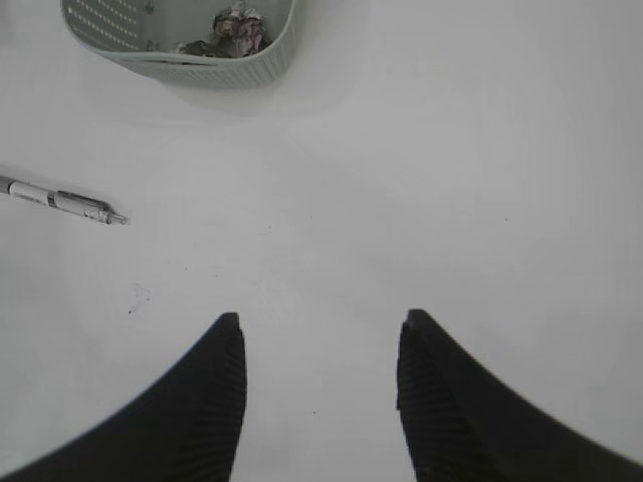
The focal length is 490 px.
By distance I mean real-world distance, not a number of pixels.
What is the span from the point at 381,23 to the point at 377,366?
268 millimetres

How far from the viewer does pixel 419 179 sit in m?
0.39

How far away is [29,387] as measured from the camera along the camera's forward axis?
396 millimetres

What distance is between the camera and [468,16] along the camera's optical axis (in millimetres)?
388

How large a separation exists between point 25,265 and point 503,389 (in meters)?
0.42

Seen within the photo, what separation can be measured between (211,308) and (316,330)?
3.35 inches

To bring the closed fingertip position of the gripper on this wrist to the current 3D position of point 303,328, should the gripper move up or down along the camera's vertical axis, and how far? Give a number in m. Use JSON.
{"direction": "down", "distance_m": 0.059}

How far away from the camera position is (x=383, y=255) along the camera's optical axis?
1.258 feet

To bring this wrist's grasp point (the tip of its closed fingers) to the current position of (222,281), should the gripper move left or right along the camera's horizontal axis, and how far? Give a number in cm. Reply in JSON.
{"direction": "left", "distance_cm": 7.8}

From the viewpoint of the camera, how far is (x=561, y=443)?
0.07 metres

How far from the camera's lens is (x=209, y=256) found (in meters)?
0.39

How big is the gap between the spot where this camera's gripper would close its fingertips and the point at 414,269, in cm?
27.0

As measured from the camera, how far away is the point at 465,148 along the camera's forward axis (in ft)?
1.26

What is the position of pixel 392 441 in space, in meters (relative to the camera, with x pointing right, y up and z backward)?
(0.052, -0.167, -0.376)

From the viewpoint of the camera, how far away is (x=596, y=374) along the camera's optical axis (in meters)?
0.37

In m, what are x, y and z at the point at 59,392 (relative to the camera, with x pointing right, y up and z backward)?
(-0.208, -0.135, -0.394)

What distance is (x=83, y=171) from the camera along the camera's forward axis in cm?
40.2

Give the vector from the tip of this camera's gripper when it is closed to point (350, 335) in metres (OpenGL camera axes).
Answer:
(0.022, -0.063, -0.261)

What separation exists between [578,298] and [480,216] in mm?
94

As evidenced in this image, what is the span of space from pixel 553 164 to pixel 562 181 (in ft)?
0.05

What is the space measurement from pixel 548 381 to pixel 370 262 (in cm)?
15.8

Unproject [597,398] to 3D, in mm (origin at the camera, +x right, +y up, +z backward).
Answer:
(203, -131, -369)
